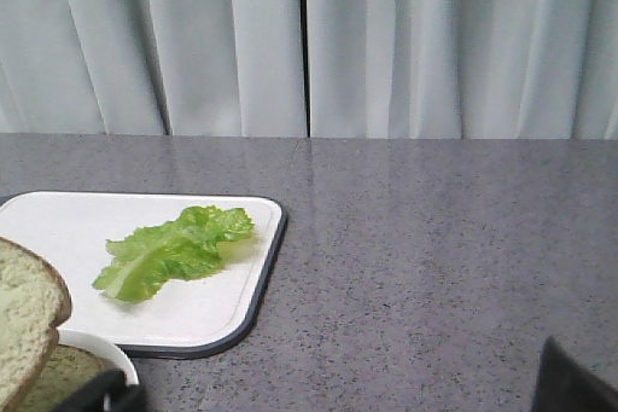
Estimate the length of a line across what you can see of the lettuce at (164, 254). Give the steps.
Physical span ~ 14.5 cm
Opposite edges: (93, 282), (251, 221)
Apparent span = sqrt((251 - 93)**2 + (282 - 221)**2) = 169 px
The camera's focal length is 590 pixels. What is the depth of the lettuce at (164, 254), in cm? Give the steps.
Distance from the camera = focal length * physical span / apparent span = 590 * 14.5 / 169 = 50.6 cm
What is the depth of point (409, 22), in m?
0.71
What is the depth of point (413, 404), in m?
0.40
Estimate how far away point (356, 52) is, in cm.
74.0
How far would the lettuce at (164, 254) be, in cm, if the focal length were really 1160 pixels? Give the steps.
Distance from the camera = focal length * physical span / apparent span = 1160 * 14.5 / 169 = 99.5 cm
